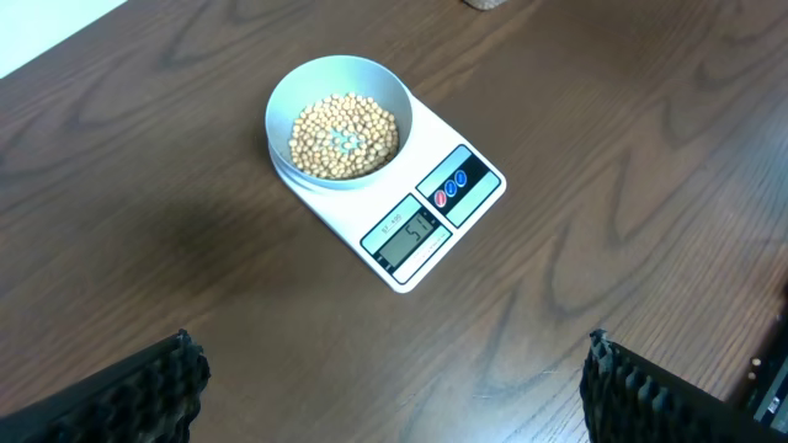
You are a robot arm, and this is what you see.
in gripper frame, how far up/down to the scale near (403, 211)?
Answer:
0.080 metres down
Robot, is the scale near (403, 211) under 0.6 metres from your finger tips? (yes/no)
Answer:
yes
